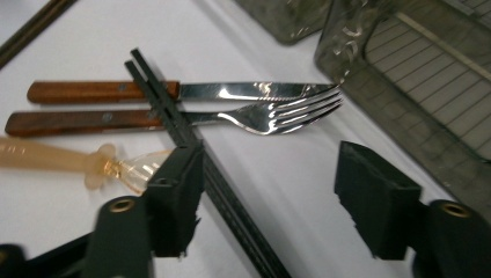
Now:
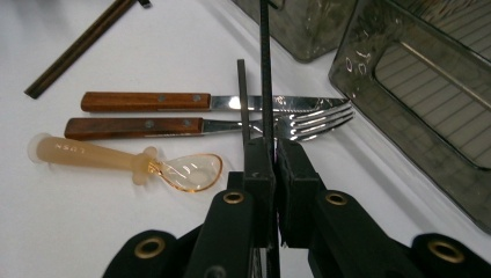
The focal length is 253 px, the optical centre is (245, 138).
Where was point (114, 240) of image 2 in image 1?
hidden
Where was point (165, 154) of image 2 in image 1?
[126, 152]
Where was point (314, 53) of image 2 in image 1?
[298, 35]
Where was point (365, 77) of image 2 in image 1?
[355, 58]
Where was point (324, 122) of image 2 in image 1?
[308, 111]
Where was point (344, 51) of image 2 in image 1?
[331, 30]
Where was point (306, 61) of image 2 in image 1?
[289, 44]
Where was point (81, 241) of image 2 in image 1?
hidden
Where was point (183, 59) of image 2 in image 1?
[151, 43]
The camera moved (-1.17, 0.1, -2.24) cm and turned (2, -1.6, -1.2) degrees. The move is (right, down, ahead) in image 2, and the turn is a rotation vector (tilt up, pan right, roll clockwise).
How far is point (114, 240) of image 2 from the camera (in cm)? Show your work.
Same point in image 1: hidden, so can't triangulate
Estimated depth: about 14.6 cm
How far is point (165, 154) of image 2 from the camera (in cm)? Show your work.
Same point in image 1: (126, 152)
Lens distortion: small
Without the rotation = (126, 152) rotated by (-2, 1.6, 1.2) degrees = (134, 158)
Shift in x = 134 - 165 = -31 px
Pixels from centre = 134 - 245 = -111 px
Depth = (focal length * move right - pixels from centre * move ahead) / shift = (253 * (-1.17) - (-111) * (-2.24)) / (-31) = (-296.01 - 248.64) / (-31) = -544.65 / (-31) = 17.6 cm
